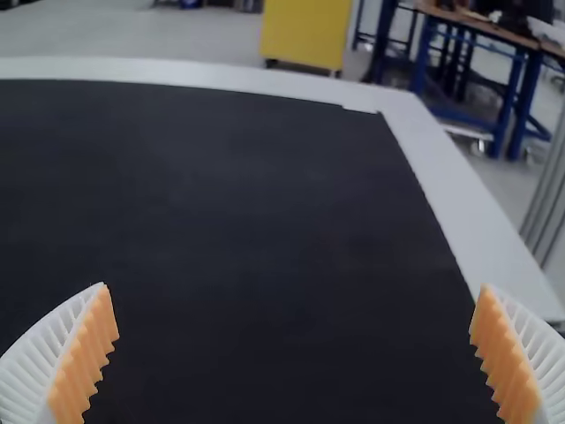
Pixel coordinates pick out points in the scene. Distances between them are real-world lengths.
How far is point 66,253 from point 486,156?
116.96 inches

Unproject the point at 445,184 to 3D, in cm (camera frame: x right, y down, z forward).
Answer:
(22.6, -5.6, 67.4)

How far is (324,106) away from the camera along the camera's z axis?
885mm

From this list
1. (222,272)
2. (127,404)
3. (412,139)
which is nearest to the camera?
(127,404)

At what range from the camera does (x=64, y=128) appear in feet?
2.13

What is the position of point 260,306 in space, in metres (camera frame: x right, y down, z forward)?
(-0.023, 0.068, 0.395)

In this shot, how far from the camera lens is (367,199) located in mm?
586

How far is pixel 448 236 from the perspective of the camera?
543 millimetres

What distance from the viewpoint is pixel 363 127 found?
0.82m

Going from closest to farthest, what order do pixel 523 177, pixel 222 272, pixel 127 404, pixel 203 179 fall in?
pixel 127 404 → pixel 222 272 → pixel 203 179 → pixel 523 177

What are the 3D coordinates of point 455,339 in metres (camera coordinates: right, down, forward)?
(0.143, 0.101, 0.387)

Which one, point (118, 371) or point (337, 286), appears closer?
point (118, 371)

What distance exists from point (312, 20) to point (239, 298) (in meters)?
3.24

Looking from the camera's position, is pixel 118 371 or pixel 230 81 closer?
pixel 118 371

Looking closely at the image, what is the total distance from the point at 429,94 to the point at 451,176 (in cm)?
316.8

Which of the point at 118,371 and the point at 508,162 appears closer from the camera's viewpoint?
the point at 118,371

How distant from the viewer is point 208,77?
0.97 m

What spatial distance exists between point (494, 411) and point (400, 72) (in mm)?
4154

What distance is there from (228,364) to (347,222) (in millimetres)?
248

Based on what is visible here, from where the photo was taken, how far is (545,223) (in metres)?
0.89

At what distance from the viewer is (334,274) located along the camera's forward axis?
0.45 metres

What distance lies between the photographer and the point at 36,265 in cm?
38.4

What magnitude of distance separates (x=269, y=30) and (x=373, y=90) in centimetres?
253.2
